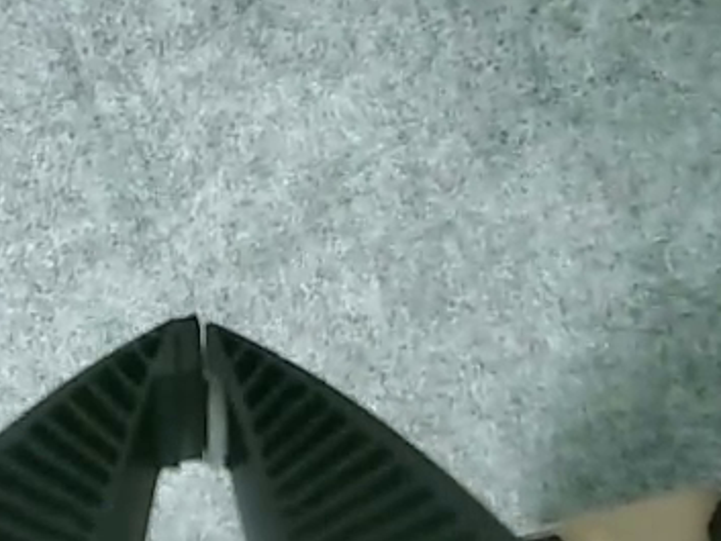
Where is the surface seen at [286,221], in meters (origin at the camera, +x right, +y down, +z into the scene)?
(-0.018, -0.012, 0.221)

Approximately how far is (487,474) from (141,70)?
5.31 inches

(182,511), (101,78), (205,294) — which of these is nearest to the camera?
(101,78)

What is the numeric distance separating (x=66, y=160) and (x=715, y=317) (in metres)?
0.161

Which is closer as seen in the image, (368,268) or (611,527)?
(368,268)

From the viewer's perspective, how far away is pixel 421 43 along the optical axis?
207 millimetres

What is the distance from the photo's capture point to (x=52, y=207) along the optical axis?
217 mm

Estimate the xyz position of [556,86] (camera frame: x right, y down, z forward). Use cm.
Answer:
(4.4, -4.2, 21.2)

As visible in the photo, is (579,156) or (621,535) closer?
(579,156)

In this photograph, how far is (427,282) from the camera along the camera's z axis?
22.9cm

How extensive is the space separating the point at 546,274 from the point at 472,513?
0.141 m

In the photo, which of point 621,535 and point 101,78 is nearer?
point 101,78

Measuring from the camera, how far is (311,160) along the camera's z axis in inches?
8.51

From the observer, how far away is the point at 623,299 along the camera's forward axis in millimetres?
233

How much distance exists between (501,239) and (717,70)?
0.060 metres

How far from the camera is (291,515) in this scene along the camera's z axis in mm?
96

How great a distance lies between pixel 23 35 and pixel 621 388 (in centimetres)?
16.8

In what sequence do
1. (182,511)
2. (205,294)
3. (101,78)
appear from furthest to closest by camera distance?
(182,511), (205,294), (101,78)

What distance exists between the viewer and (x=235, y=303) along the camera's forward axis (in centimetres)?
22.9

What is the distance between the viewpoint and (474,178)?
22.0cm

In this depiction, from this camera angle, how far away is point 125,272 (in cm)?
22.4

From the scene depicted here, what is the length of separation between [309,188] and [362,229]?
16 mm

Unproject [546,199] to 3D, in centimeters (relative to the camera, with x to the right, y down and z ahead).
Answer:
(4.3, -1.7, 22.2)
